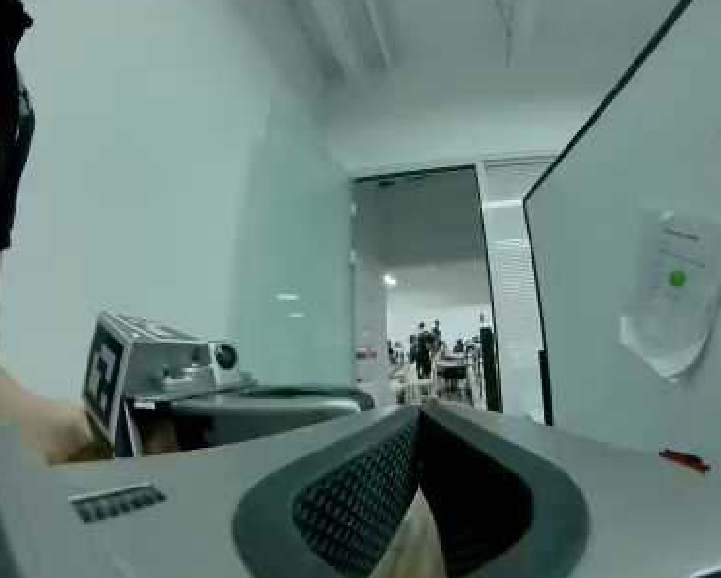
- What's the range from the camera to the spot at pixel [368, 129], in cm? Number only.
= 199.8
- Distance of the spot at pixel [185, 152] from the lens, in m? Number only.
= 1.036
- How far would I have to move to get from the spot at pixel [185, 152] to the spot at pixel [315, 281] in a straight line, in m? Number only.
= 0.857
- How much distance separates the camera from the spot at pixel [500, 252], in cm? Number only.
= 159.2
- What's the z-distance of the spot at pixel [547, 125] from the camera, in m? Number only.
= 1.578
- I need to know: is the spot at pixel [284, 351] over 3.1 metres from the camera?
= no
